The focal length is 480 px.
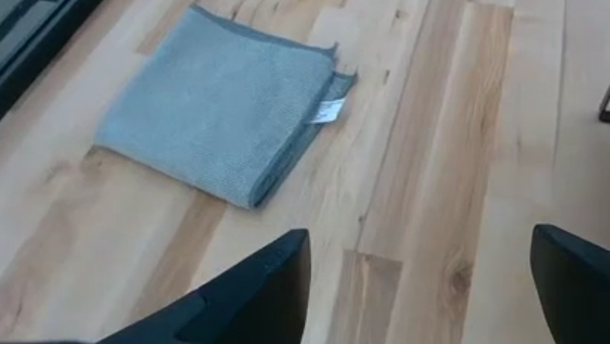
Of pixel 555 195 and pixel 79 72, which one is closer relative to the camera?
pixel 555 195

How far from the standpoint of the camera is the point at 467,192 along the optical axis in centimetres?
32.8

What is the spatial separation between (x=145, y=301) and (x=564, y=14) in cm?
41.4

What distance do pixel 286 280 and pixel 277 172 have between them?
0.273 meters

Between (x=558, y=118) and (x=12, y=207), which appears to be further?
(x=12, y=207)

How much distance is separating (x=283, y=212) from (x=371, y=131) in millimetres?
93

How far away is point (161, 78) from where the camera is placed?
413 millimetres

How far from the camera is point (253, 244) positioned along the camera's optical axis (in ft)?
1.112

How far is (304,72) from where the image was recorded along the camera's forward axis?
0.400 meters

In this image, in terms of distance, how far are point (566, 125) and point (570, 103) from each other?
0.023 metres

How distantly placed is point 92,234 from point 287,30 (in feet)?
0.778

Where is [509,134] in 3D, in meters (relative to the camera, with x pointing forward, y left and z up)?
(0.348, -0.155, 0.028)

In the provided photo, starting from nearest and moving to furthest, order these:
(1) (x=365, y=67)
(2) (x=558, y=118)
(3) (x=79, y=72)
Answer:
(2) (x=558, y=118) → (1) (x=365, y=67) → (3) (x=79, y=72)

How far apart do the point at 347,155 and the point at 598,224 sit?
0.598ft

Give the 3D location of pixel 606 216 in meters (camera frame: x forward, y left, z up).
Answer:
(0.298, -0.202, -0.030)

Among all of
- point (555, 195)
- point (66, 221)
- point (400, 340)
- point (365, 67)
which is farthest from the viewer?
point (365, 67)

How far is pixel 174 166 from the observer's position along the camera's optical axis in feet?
1.218

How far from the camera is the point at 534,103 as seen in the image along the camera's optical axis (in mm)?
359

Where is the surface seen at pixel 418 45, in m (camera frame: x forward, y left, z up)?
(0.414, -0.101, 0.111)

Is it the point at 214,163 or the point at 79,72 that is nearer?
the point at 214,163

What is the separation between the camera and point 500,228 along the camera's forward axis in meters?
0.310

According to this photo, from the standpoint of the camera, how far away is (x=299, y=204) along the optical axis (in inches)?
13.76

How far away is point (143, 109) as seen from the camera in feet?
1.312
